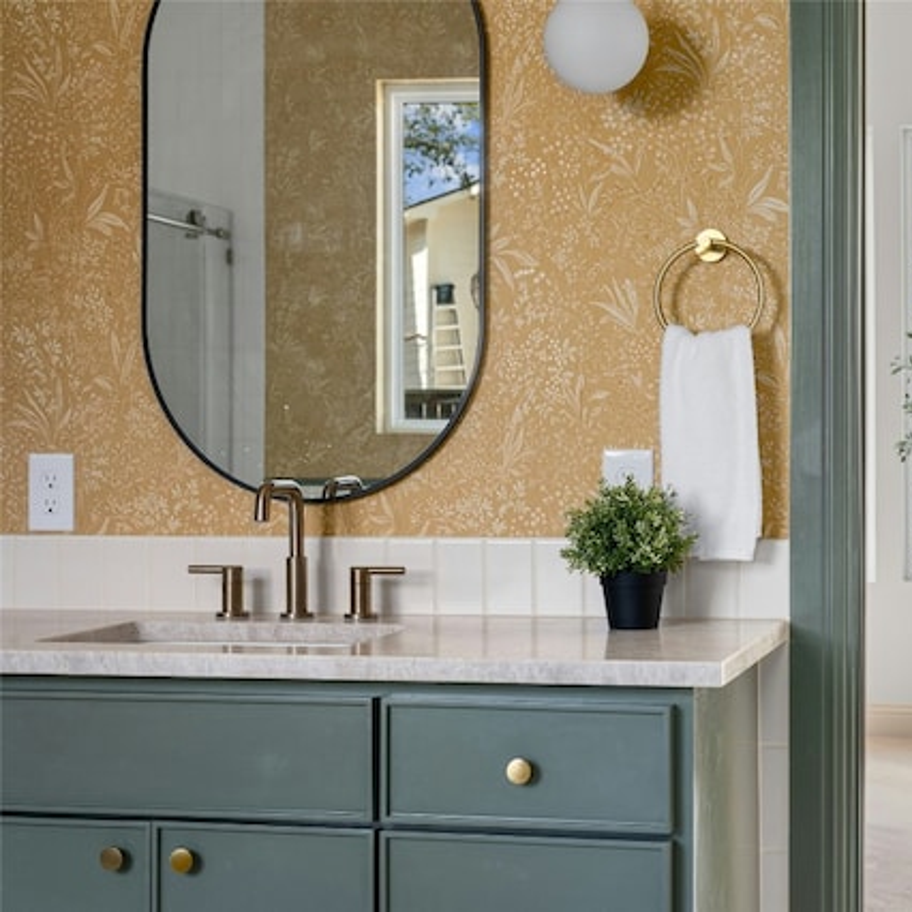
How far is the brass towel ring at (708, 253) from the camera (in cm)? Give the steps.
Edge pixels: (654, 281), (766, 281)
True size ≈ 17.2 cm
Size in the image = 766 − 654 = 112 px
Focal length ≈ 1670 px
Distance from the camera = focal length × true size / size in the image = 1670 × 17.2 / 112 = 256.5 cm
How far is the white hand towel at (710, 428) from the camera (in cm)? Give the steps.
Edge pixels: (709, 330), (715, 561)
True size ≈ 35.1 cm
Size in the image = √((715 − 709)² + (561 − 330)²) = 231 px
Distance from the camera = focal length × true size / size in the image = 1670 × 35.1 / 231 = 253.8 cm
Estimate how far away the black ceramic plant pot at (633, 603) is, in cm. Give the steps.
Edge pixels: (600, 583), (666, 583)
True size ≈ 9.4 cm
Size in the image = 666 − 600 = 66 px
Distance from the camera = focal length × true size / size in the image = 1670 × 9.4 / 66 = 237.8 cm
